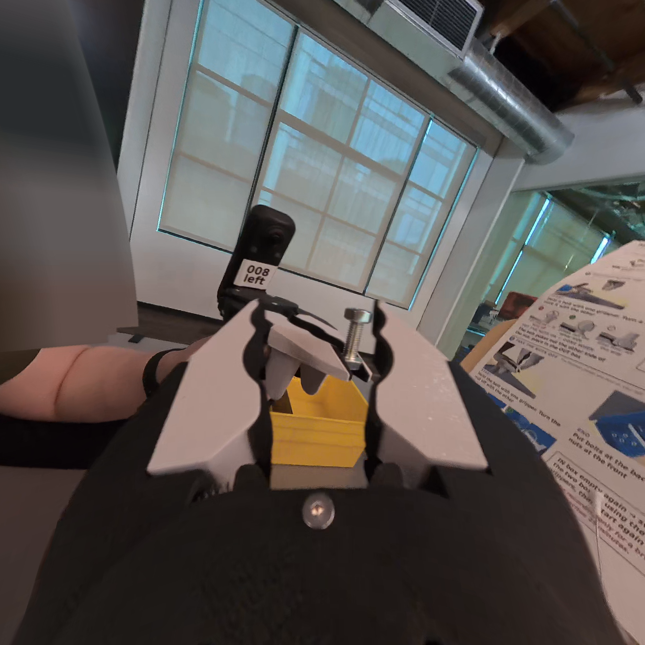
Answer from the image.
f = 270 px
Question: Range to the spot at (398,161) in meters? Format: JSON
Answer: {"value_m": 2.97}

Question: From where the camera sits, does the spot at (368,336) lie nearer than the spot at (644,539)? Format: JSON
Answer: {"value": false}

Question: The spot at (623,86) or the spot at (163,346), farther from camera? Format: JSON
Answer: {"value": "spot at (623,86)"}

Question: What's the z-distance of the spot at (641,113) from the camera in meters? Format: JSON
Answer: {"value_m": 2.13}

Question: Please tell me the depth of the spot at (437,132) as seen from the camera. (Unit: meters) Format: JSON
Answer: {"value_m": 2.98}

Question: Kindly provide the distance between the spot at (641,113) and the spot at (163,346). (Unit: meters) Format: JSON
Answer: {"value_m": 3.67}

Question: What is the Euclidean distance between the spot at (368,336) and the spot at (644,539) in meters? Format: JSON
Answer: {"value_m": 3.27}

